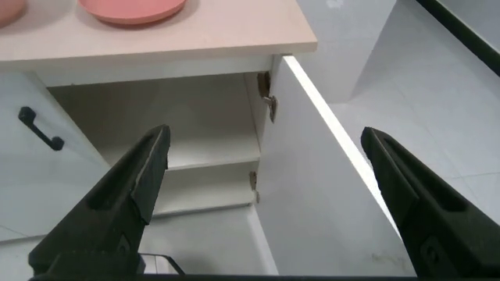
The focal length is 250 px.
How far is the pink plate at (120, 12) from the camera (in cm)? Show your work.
Physical size ≈ 13.0 cm
Endpoints: (87, 12), (176, 12)
Apparent size = 176 - 87 = 89 px
Depth = focal length · physical size / apparent size = 250 · 13.0 / 89 = 36.5 cm
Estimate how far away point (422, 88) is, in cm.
149.5
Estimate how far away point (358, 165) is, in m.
0.285
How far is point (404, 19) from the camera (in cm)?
184.8
